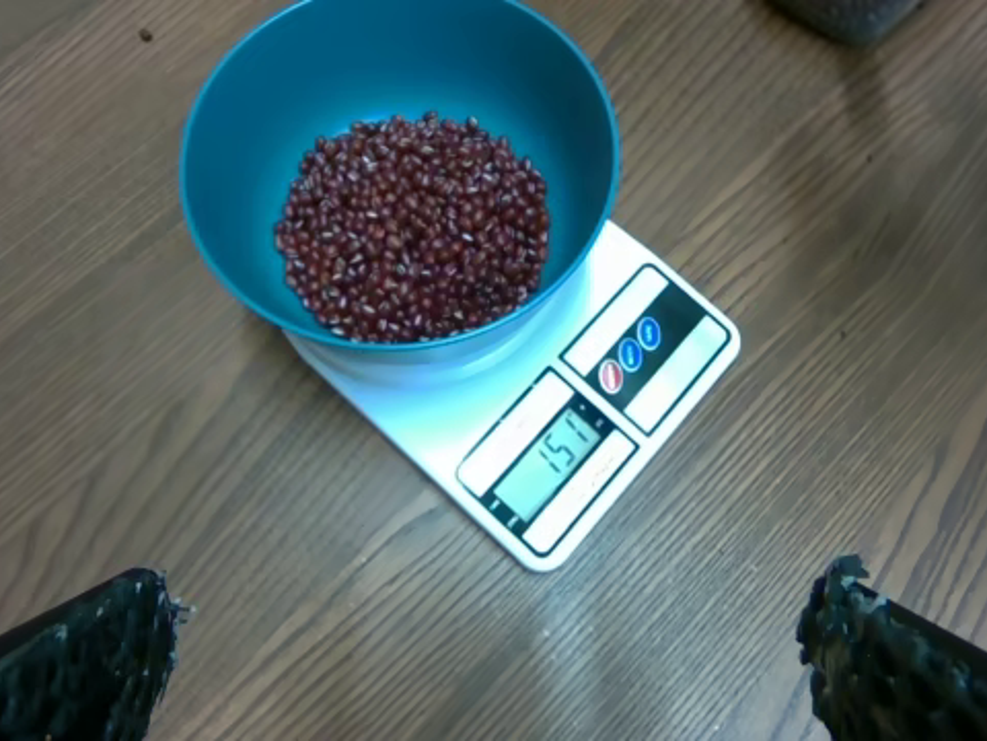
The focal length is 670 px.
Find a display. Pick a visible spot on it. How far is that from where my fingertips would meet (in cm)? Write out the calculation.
Where the fingertips would meet: at (497, 608), depth ≈ 9.5 cm
Display: at (547, 464), depth ≈ 29.9 cm
Forward = object depth - fingertip depth = 29.9 - 9.5 = 20.4 cm
Right of the fingertips ≈ 2.0 cm
Down from the fingertips ≈ 0.8 cm
Distance = √(forward² + right² + down²) = √(20.4² + 2.0² + 0.8²) = 20.5 cm
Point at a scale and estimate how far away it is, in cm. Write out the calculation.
Position in the image: (533, 420)
Edge pixels: (416, 459), (627, 234)
Span in the image = √((627 - 416)² + (459 - 234)²) = 308 px
Real span ≈ 15.0 cm
Depth = focal length · real span / span in the image = 670 · 15.0 / 308 = 32.6 cm
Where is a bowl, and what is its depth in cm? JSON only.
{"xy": [352, 60], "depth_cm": 29.8}
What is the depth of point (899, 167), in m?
0.37
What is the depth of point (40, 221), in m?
0.36
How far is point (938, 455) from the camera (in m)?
0.32
